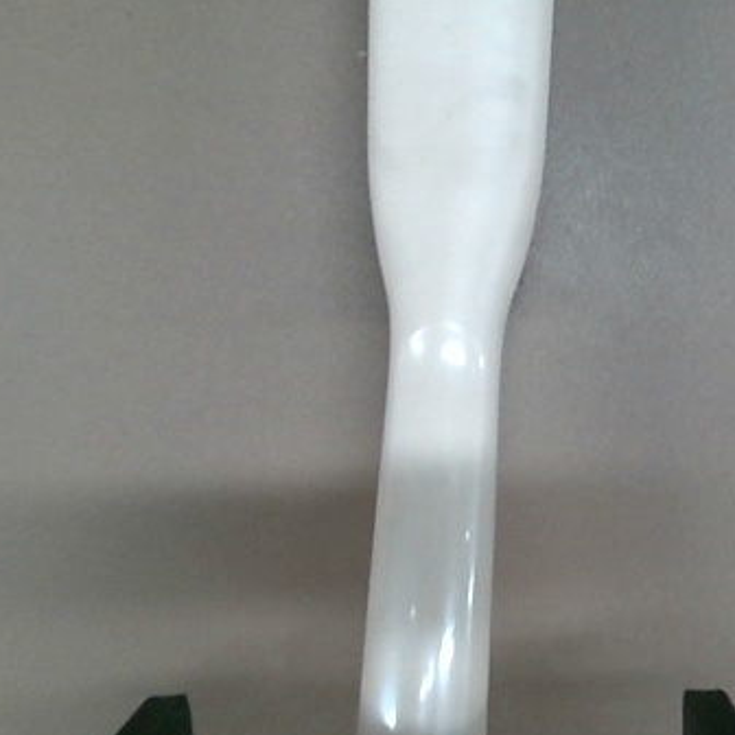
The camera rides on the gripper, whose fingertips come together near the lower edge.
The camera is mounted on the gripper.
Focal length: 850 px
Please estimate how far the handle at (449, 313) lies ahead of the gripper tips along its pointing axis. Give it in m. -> 0.022 m ahead.
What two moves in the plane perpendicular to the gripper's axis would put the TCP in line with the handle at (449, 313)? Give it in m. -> Go 0.001 m to the right and 0.076 m up.
